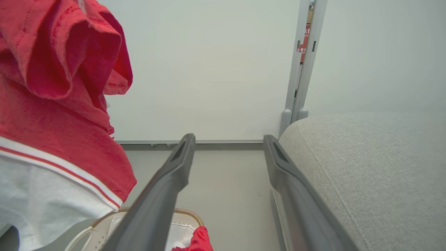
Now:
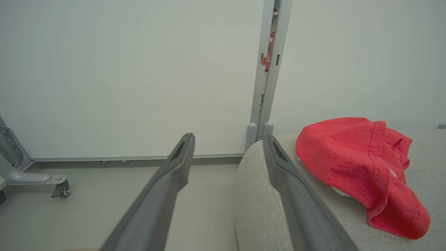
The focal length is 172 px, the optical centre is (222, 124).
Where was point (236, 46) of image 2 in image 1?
[273, 35]
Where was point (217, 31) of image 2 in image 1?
[256, 22]
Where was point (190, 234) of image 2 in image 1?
[230, 206]
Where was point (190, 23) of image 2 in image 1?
[231, 16]
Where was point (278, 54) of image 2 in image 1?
[314, 40]
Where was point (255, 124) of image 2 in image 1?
[289, 111]
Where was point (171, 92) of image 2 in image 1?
[212, 81]
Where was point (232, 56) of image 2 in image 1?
[269, 45]
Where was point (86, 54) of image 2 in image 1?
[142, 49]
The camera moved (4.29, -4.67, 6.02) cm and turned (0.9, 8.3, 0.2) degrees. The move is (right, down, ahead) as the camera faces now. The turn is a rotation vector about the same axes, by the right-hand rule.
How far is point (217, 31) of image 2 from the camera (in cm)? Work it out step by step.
In image 1: (256, 22)
Lens distortion: small
Corrected for the turn = (256, 22) rotated by (-0.9, -8.3, -0.2) degrees = (230, 27)
Parallax in x = 230 - 217 = 13 px
Pixels from centre = 230 - 222 = 8 px
Depth = (focal length × move right - pixels from centre × move ahead) / parallax = (172 × 4.29 - 8 × 6.02) / 13 = (737.88 - 48.16) / 13 = 689.72 / 13 = 53.1 cm
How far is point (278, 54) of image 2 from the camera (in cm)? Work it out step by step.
In image 1: (314, 40)
Lens distortion: small
Corrected for the turn = (314, 40) rotated by (-0.9, -8.3, -0.2) degrees = (283, 48)
Parallax in y = 48 - 54 = -6 px, too small to triangulate
Depth by eye ≈ 58.3 cm
